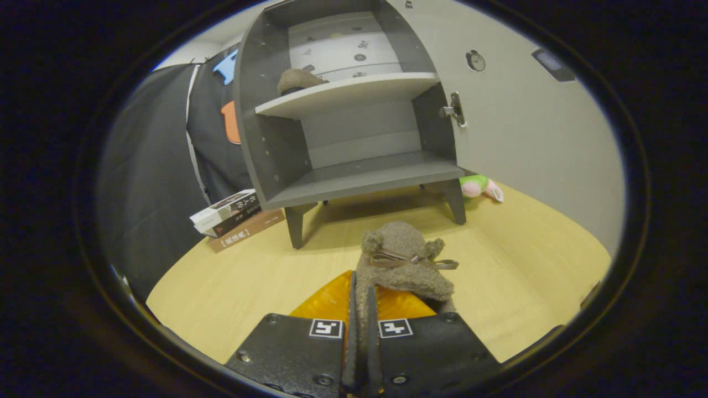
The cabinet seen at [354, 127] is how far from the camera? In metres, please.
About 0.462 m.
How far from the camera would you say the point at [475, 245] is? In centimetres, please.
About 24.5 cm.
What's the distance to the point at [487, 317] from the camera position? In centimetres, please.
About 12.4 cm.
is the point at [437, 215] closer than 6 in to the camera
Nope.
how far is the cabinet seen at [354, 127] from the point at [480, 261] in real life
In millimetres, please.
About 468 mm.
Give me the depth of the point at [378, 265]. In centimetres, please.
About 13.0 cm.
